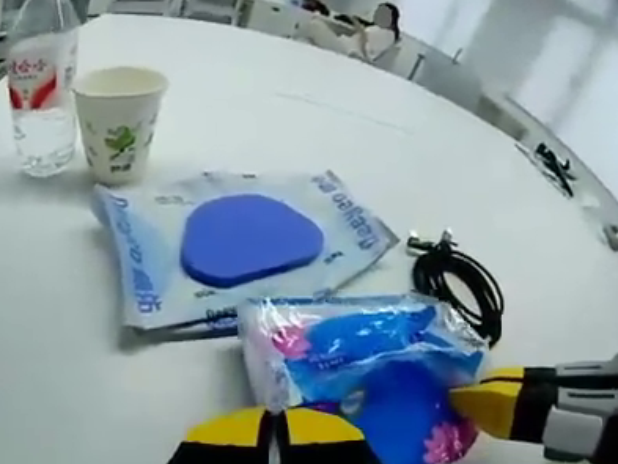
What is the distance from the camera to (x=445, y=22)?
3011mm

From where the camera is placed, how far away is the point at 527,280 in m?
0.392

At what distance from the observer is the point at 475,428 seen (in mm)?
162

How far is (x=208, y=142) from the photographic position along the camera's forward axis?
0.329m

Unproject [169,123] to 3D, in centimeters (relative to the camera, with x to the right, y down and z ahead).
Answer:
(-15.0, -12.3, 33.2)

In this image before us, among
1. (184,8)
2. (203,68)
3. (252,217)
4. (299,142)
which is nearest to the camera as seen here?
(252,217)

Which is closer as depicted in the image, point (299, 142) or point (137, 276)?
point (137, 276)

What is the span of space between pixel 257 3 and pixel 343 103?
2732 mm

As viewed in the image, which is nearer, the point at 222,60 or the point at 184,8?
the point at 222,60

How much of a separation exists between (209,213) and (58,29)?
184 mm

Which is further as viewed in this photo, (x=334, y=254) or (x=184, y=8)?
(x=184, y=8)

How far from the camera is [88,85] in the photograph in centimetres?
19.3

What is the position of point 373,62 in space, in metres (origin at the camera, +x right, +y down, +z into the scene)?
(0.644, -1.625, 2.864)

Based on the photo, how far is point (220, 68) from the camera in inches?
20.78

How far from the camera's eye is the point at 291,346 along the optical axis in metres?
0.149

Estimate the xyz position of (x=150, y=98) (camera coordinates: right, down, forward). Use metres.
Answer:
(-0.108, -0.097, 0.202)

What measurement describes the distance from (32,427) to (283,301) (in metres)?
0.151

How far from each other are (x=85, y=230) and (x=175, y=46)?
1.812ft

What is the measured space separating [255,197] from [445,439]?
0.723 ft

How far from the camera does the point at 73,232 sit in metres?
0.190

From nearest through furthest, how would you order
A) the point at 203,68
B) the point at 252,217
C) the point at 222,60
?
the point at 252,217 → the point at 203,68 → the point at 222,60

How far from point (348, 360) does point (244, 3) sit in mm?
3294

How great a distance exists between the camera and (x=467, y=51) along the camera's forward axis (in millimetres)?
2806
